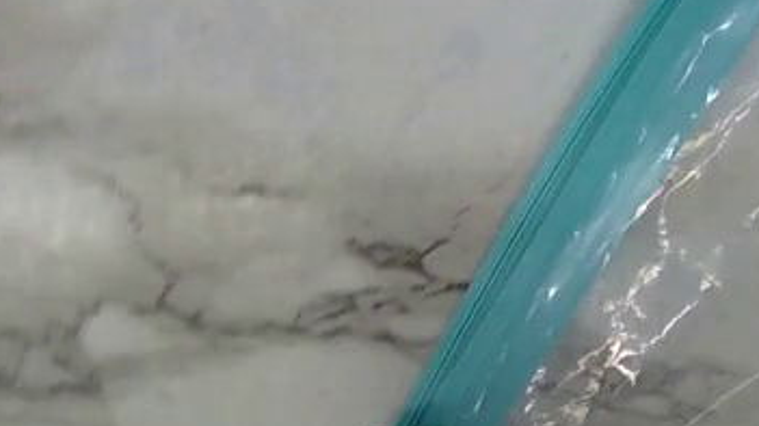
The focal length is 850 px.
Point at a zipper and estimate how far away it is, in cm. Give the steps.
Position in the image: (608, 161)
Opposite edges: (553, 149), (642, 206)
Apparent size = sqrt((642 - 553)**2 + (206 - 149)**2) = 106 px
True size ~ 1.8 cm
Distance = focal length * true size / apparent size = 850 * 1.8 / 106 = 14.4 cm
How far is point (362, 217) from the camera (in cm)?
14.8
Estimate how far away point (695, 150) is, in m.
0.14
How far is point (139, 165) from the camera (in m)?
0.15
